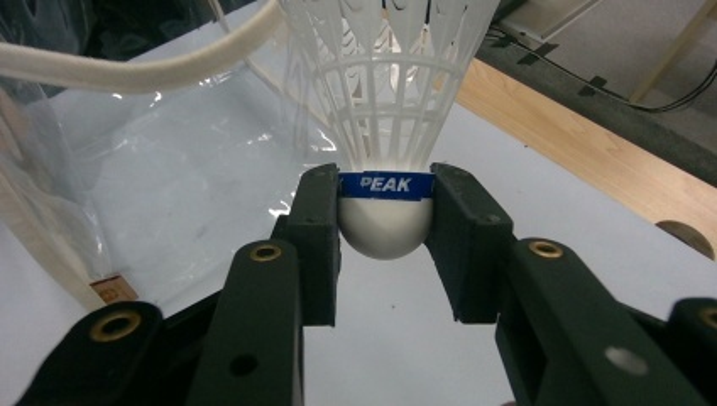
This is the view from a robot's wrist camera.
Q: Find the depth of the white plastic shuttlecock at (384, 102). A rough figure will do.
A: 10 cm
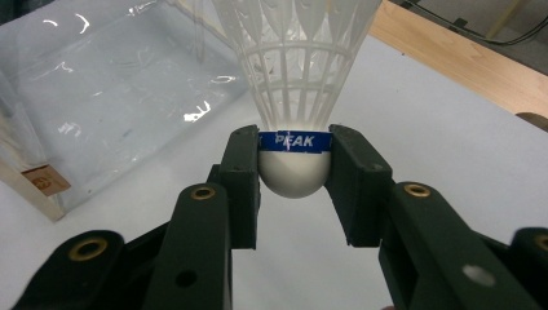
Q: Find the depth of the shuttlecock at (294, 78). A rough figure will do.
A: 10 cm
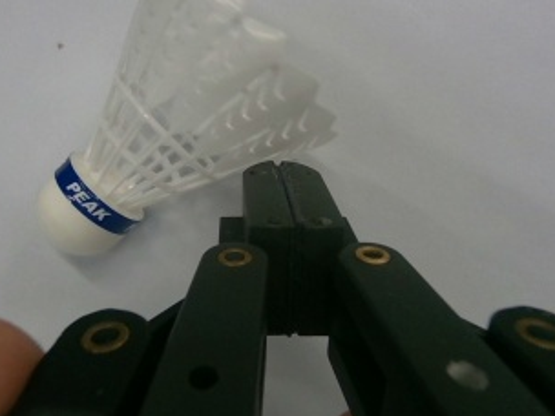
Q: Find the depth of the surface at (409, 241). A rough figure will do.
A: 12 cm
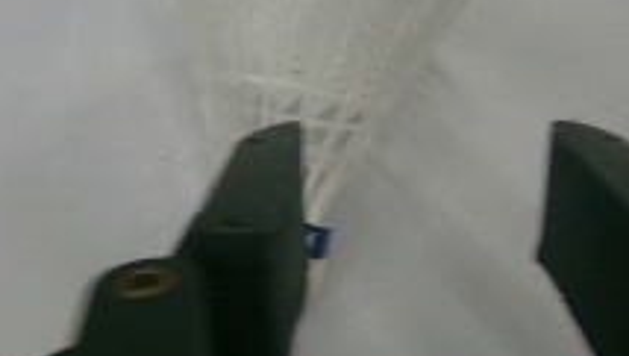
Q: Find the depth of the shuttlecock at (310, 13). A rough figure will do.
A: 16 cm
